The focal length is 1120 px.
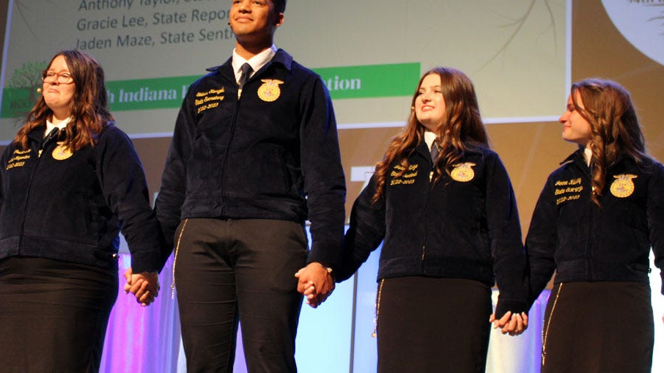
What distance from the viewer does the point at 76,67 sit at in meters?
3.05

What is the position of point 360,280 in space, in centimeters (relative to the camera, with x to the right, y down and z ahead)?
(12, 38, 452)

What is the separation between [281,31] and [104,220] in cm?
258

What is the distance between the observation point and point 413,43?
5176 mm

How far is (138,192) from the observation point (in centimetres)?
292

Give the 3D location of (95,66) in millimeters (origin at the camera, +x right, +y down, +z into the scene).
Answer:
(-656, -334, 3093)

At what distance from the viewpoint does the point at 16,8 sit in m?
5.86

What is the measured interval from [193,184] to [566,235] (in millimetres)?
1017

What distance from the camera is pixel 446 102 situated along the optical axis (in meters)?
3.08

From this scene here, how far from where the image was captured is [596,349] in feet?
9.40

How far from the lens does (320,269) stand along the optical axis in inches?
105

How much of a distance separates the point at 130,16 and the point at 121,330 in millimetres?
1715

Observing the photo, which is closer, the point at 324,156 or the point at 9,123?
the point at 324,156

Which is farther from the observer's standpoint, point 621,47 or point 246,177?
point 621,47

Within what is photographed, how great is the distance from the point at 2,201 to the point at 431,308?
3.97 ft

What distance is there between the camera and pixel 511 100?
503 centimetres

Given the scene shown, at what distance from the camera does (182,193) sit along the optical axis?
115 inches

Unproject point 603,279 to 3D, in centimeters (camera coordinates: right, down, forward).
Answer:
(70, 24, 294)

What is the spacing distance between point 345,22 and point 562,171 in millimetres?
2307

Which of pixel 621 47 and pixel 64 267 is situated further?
pixel 621 47

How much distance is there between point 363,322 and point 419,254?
1.64 m
